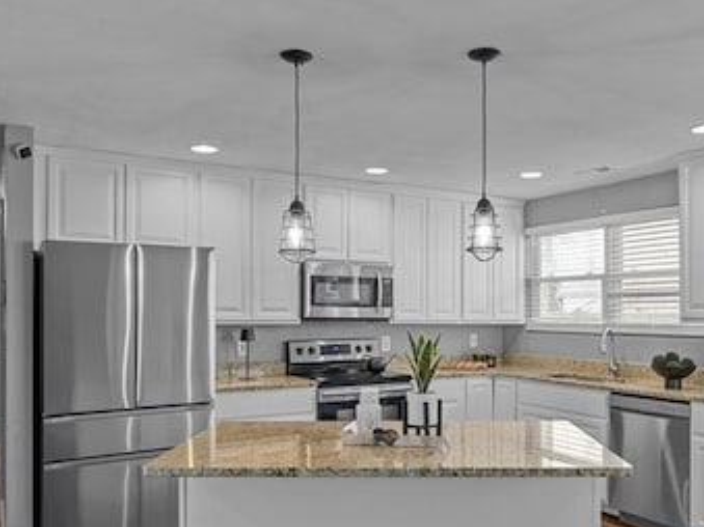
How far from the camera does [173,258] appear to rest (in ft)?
14.3

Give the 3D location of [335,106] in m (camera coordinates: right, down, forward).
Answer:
(-0.07, -0.77, 3.67)

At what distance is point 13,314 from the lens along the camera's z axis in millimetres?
4108

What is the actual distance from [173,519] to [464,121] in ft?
9.34

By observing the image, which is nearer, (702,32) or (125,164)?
(702,32)

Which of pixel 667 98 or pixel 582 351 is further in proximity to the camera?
pixel 582 351

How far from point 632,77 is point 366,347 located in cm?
323

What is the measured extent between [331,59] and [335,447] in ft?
5.10

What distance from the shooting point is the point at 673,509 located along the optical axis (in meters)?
4.07

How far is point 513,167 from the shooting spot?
497 cm

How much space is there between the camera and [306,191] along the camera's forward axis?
5387 millimetres

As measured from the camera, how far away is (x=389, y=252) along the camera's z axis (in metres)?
5.69

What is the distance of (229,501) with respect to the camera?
2.55 metres

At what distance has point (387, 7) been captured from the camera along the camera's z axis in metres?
2.50

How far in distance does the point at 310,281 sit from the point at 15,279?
6.44ft

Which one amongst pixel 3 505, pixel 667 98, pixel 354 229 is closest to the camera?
pixel 667 98

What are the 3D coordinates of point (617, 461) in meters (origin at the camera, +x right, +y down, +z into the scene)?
(0.90, 0.67, 2.30)

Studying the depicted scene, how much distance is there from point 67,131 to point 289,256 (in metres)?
1.86

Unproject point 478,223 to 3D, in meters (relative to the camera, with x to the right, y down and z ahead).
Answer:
(0.54, -0.17, 3.00)

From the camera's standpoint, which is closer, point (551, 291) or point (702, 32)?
point (702, 32)

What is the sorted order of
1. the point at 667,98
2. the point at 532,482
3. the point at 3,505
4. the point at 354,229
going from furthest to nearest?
the point at 354,229, the point at 3,505, the point at 667,98, the point at 532,482

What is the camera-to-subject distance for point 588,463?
2278 mm

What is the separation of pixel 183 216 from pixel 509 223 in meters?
2.85
